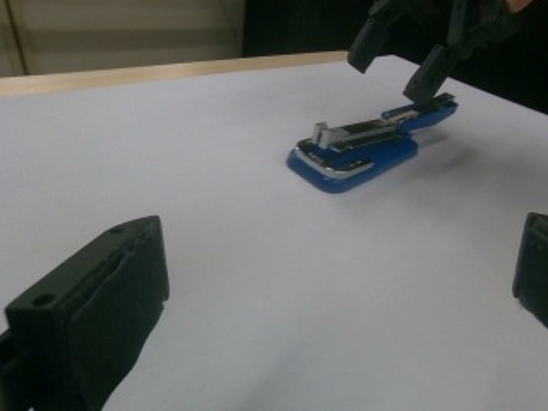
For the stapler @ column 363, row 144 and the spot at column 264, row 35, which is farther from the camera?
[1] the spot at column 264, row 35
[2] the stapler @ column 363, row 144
1
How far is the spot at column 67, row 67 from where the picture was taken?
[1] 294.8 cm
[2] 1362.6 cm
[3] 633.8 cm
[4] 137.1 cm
4
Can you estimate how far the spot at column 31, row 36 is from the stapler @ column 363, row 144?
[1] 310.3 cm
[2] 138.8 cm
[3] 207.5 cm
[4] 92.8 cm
2
